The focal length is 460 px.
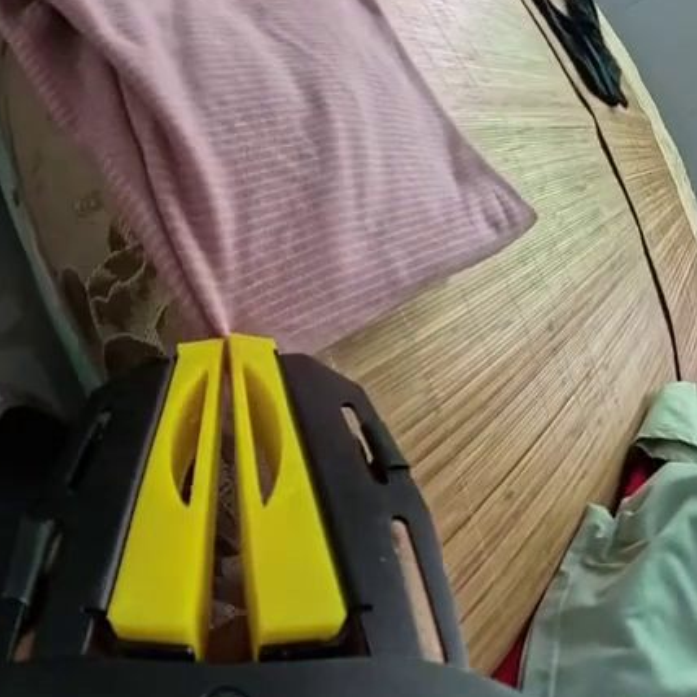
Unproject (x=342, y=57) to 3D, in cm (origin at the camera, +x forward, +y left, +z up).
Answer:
(30.6, -0.6, 21.6)

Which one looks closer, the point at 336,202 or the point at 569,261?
the point at 336,202

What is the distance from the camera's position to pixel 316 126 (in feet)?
0.851

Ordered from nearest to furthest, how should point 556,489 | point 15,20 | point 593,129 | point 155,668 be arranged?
point 155,668, point 15,20, point 556,489, point 593,129

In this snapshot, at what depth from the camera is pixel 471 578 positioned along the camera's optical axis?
0.368m

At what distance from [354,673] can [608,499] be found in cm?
65.6

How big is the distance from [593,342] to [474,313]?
28.2cm

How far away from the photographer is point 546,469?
0.467 meters

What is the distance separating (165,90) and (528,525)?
1.552 ft

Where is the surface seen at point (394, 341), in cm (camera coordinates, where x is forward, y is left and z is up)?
(34.9, -3.6, 0.6)

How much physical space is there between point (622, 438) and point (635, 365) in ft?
0.474

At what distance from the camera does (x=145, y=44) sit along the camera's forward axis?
0.192 meters

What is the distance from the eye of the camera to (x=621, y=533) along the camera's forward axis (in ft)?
1.450

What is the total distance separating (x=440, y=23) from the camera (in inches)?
21.41

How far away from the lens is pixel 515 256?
49.7 centimetres

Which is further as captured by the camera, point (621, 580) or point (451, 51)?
point (451, 51)

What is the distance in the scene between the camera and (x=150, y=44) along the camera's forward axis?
0.196m

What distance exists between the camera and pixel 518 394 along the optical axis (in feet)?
1.478

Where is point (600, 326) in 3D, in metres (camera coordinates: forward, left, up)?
(0.619, -0.365, 0.033)

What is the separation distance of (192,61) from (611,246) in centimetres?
73.0

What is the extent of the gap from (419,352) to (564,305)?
11.45 inches

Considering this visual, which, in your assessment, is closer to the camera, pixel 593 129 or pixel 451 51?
pixel 451 51

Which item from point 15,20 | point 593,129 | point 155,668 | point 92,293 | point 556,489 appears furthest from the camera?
point 593,129
